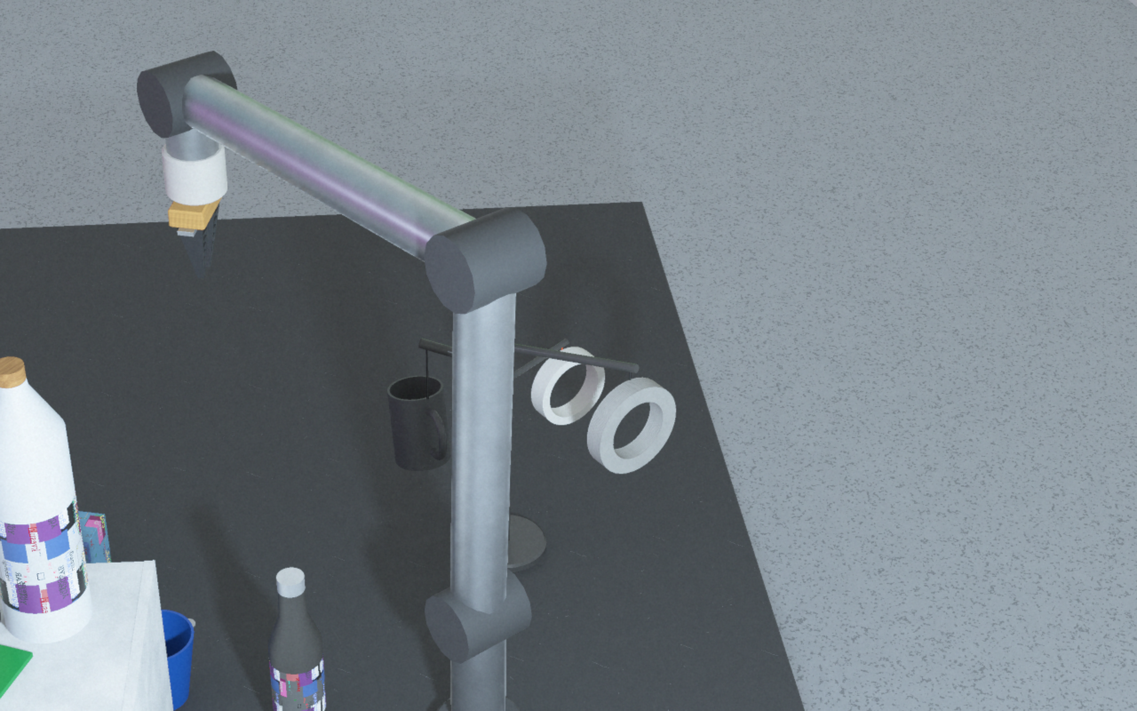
Q1. If I drew a straight line from the bottle at pixel <295, 650> to the surface at <480, 703>, how long would it be? Round it.
A1. Around 0.2m.

Q2. Need to know if the bottle at pixel <295, 650> is further from the camera than the surface at <568, 386>.
A2. No.

Q3. distance camera the surface at <289, 235>
Round it.
A3. Around 3.2m.

Q4. Measure how far the surface at <1093, 503> and the surface at <536, 379> are from each other. Round it.
A4. Around 1.8m.

Q5. How far off is the surface at <480, 703> from whoever took this picture? Round it.
A5. Around 2.2m.

